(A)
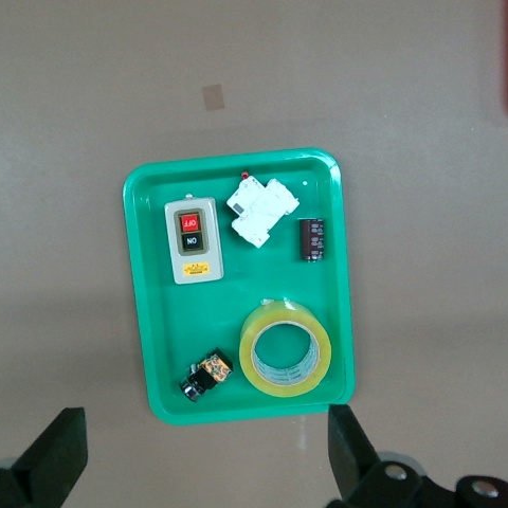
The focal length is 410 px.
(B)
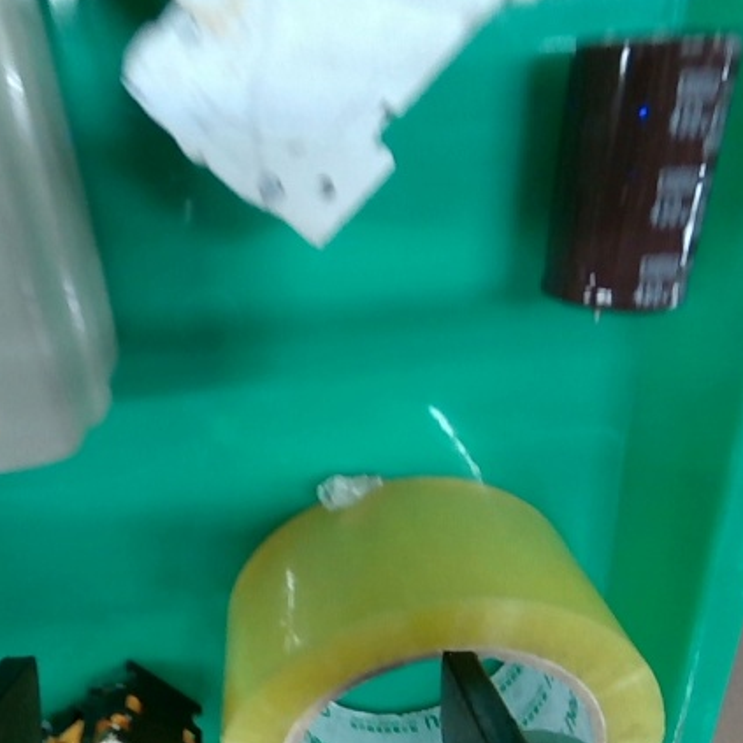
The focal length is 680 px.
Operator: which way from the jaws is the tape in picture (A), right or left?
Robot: Right
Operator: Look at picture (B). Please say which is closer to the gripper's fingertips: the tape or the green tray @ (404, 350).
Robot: The tape
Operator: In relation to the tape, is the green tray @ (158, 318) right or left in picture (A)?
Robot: Left
